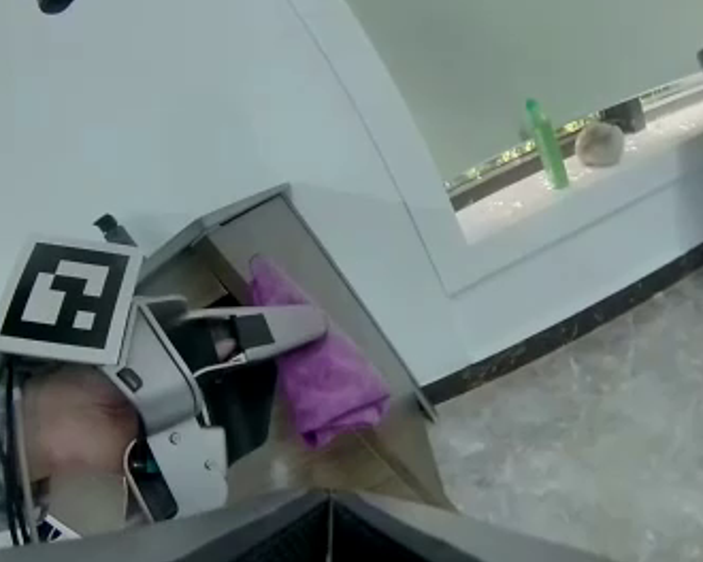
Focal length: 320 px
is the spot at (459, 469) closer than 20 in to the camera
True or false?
False.

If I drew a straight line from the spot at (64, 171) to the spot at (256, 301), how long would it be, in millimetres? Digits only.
852

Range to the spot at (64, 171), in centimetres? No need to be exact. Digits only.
65

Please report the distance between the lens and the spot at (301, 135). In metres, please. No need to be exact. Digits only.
0.68

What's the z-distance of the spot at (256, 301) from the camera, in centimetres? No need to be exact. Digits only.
24

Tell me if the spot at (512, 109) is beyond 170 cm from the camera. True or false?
False.

